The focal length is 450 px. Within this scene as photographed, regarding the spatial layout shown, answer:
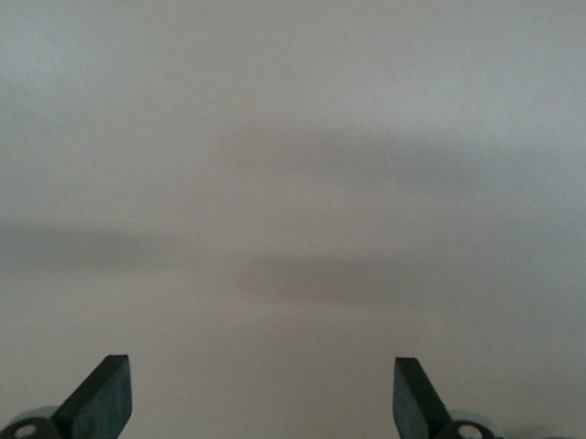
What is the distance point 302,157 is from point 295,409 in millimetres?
195

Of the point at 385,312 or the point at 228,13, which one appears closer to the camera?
the point at 228,13

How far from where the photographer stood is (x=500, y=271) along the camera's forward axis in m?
0.347

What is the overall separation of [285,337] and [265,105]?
0.547 feet

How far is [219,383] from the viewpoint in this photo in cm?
33.2

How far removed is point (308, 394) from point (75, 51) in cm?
28.8

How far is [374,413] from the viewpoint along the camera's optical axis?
360mm

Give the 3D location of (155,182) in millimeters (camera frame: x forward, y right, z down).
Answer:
(290, -90, -24)

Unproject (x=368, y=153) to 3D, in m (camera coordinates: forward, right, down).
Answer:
(0.308, 0.052, -0.045)

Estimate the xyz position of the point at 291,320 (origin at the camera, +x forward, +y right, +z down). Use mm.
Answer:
(329, -1, 74)

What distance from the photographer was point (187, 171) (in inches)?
11.48

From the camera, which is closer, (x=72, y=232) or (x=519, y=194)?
(x=72, y=232)

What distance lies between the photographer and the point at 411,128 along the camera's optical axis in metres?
0.309

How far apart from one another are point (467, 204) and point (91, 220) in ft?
0.863

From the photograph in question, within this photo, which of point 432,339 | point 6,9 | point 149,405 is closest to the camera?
point 6,9

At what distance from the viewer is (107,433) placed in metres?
0.134

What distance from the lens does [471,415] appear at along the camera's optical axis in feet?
1.235

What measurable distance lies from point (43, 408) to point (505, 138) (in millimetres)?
382

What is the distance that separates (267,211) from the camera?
0.307 metres

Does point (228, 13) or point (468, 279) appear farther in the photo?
point (468, 279)

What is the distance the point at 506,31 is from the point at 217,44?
196mm

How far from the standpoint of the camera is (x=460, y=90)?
12.11 inches

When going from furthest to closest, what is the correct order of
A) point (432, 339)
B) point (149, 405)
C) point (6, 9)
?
point (432, 339), point (149, 405), point (6, 9)
